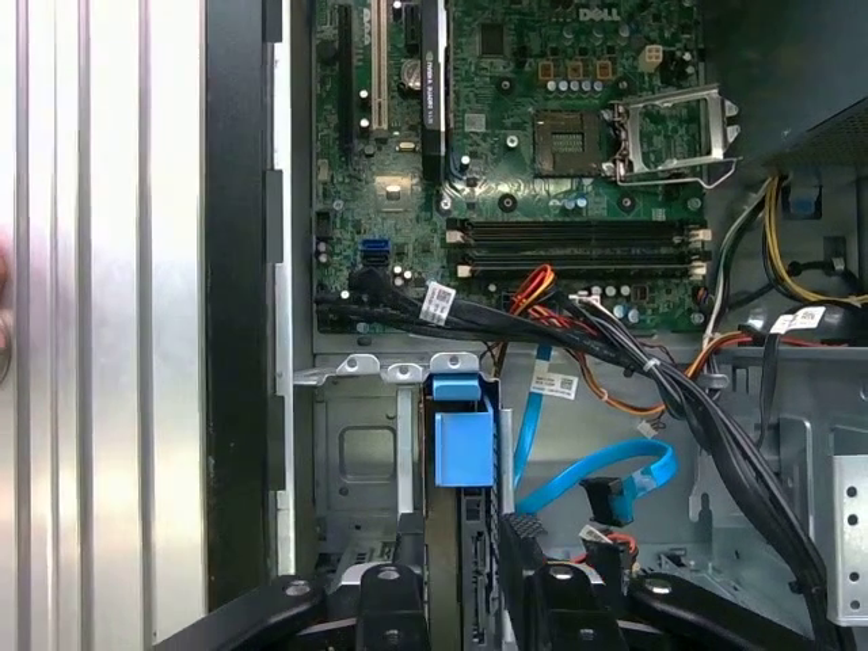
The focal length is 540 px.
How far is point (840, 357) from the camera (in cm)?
22.5
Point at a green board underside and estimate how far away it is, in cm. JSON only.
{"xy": [357, 182], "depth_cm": 33.8}
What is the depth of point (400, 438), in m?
0.20
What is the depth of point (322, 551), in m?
0.34
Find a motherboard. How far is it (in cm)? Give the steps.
Location: (475, 143)
Edge pixels: (315, 166), (682, 166)
Size in the image = 682 − 315 = 367 px
True size ≈ 22.5 cm
Depth = focal length × true size / size in the image = 540 × 22.5 / 367 = 33.1 cm
